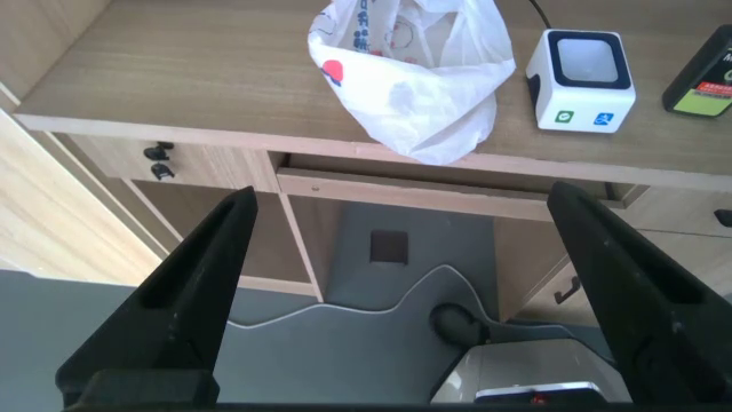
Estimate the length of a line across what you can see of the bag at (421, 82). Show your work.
Actual span ≈ 20.8 cm
Endpoints: (328, 82), (502, 82)
Span in pixels = 502 - 328 = 174 px
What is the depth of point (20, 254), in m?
0.898
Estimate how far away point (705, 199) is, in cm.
48.8
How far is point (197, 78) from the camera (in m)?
0.514
